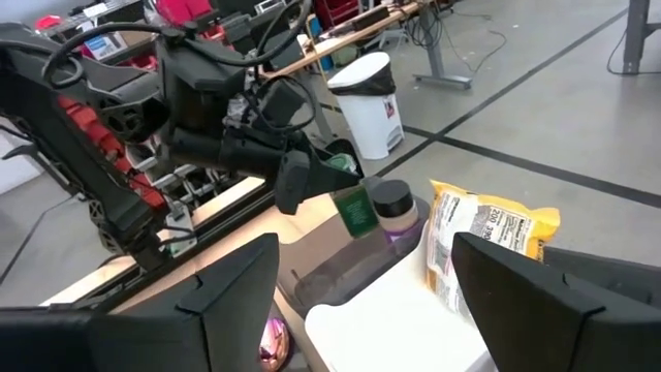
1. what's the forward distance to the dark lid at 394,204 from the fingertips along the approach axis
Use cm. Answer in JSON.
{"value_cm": 24.4}
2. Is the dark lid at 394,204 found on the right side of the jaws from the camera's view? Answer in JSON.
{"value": true}
